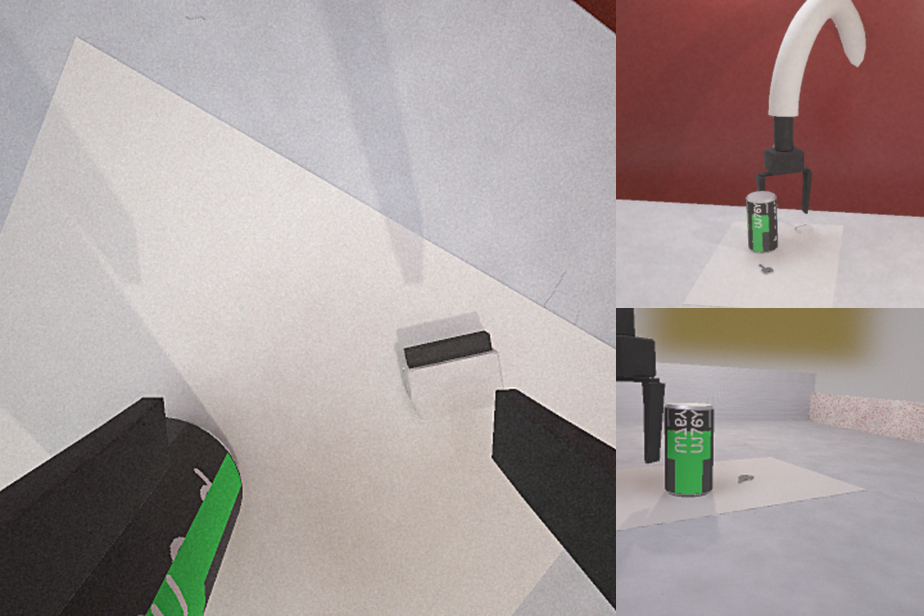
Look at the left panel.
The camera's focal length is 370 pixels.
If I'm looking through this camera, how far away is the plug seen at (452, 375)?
Maybe 14.0 centimetres.
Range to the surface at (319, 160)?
Depth: 14.0 centimetres.
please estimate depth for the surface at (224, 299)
Roughly 15.1 centimetres.
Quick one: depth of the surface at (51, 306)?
15.6 centimetres from the camera.
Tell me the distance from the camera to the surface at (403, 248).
The depth is 14.2 centimetres.
